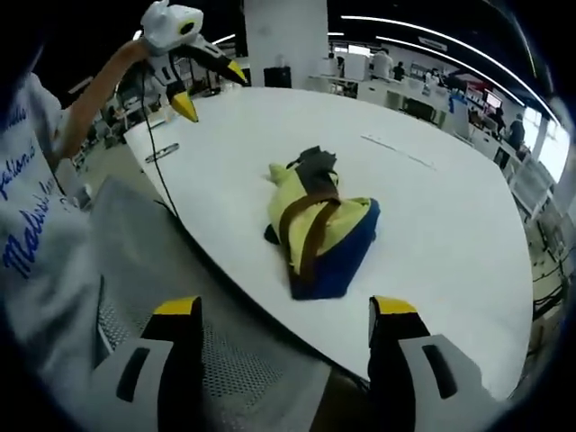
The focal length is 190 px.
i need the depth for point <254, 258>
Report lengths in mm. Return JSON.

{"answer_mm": 277}

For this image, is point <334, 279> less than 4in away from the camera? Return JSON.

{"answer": false}

